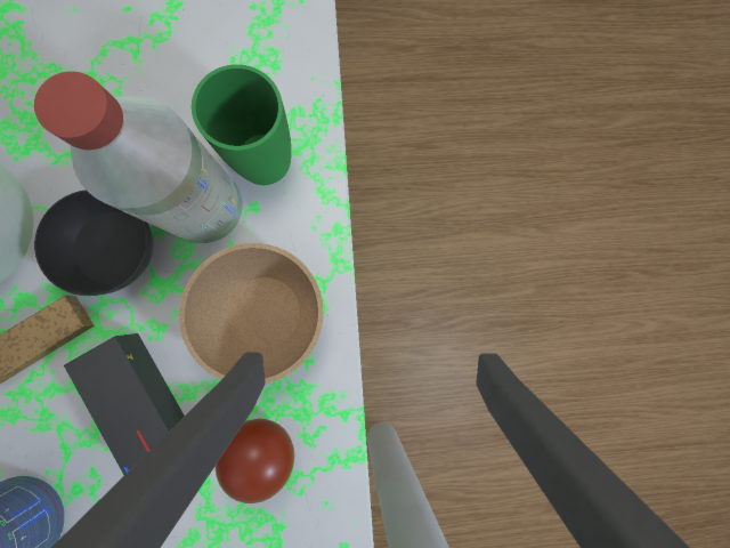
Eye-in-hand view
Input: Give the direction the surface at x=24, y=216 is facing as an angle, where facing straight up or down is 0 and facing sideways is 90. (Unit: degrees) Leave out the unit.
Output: 73
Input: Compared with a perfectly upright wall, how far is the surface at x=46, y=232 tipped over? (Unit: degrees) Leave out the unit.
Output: 9
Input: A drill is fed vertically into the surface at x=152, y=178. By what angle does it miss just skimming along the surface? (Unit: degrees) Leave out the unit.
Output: 31
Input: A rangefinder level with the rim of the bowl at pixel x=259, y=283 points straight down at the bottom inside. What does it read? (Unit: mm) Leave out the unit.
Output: 44
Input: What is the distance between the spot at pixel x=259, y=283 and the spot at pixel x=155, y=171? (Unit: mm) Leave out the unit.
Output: 137
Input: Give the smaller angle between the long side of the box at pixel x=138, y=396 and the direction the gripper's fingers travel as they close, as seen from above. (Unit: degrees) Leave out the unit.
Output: 59
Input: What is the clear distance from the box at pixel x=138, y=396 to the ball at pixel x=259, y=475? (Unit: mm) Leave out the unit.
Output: 27
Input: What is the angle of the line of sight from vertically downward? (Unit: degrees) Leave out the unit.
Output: 6
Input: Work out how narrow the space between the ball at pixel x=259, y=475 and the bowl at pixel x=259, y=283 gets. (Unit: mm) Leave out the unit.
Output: 30
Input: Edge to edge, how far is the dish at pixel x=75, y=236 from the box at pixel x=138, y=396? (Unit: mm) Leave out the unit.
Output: 32
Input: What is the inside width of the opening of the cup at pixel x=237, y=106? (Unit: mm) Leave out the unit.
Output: 53
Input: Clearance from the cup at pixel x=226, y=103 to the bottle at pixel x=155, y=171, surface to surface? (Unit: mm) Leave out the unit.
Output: 4
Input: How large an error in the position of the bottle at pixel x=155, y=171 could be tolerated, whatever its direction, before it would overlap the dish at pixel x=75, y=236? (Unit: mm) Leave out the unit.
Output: 6
